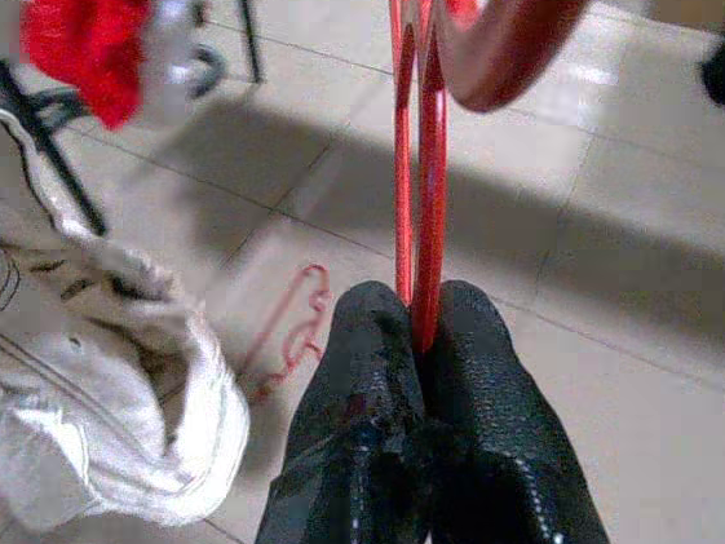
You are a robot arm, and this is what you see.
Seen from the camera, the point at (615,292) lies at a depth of 0.917 meters.
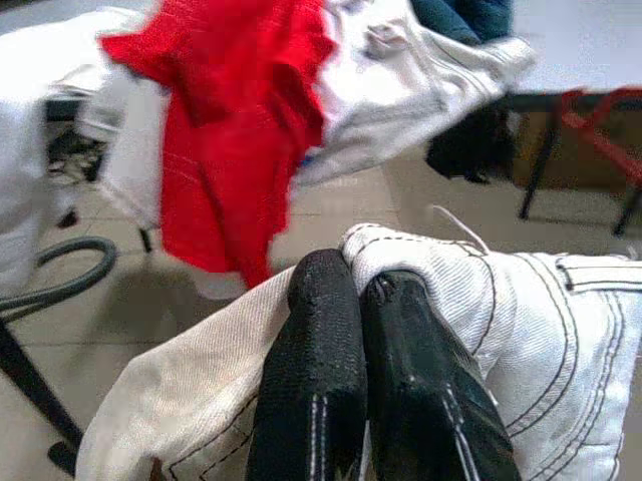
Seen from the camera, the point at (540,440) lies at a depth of 0.118 meters.
